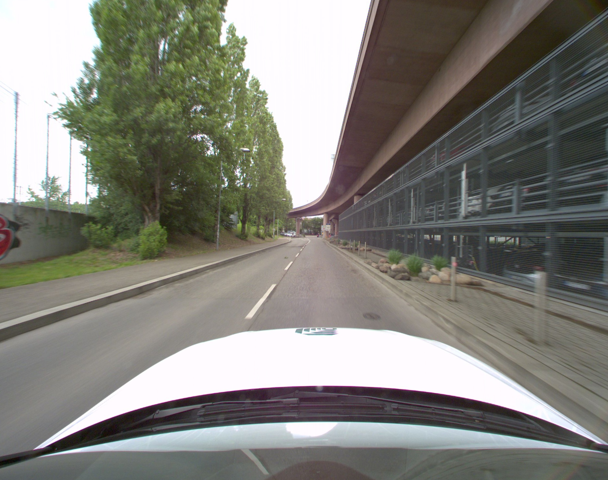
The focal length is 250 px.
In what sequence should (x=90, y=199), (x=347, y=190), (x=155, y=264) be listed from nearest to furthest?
(x=155, y=264)
(x=90, y=199)
(x=347, y=190)

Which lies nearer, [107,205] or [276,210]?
[107,205]

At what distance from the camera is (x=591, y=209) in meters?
4.95

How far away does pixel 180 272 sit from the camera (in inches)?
354

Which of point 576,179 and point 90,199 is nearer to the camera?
point 576,179

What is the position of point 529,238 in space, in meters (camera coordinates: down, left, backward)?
(-0.05, -5.94, -6.50)

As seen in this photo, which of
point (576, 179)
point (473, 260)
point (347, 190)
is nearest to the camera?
point (576, 179)

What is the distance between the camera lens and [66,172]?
16.5m

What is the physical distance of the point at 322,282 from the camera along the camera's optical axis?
7.87 m

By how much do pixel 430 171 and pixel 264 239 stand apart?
1446 inches

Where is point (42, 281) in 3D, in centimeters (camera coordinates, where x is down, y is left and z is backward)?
(114, 735, -751)

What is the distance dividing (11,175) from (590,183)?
20532mm

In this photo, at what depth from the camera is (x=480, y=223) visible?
27.8 ft

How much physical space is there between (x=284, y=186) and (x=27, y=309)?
2069 inches

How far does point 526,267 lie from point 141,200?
680 inches

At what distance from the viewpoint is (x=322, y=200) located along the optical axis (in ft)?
247

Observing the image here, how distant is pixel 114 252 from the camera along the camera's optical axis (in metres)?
14.2

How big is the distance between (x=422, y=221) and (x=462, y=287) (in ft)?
24.5

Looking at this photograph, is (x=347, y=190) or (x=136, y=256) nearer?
(x=136, y=256)

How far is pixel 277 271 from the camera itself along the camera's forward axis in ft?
33.5

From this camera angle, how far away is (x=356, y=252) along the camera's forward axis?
1819 centimetres

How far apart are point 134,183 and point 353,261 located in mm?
13692

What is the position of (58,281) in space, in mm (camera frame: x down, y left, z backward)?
(1126, 6827, -7395)
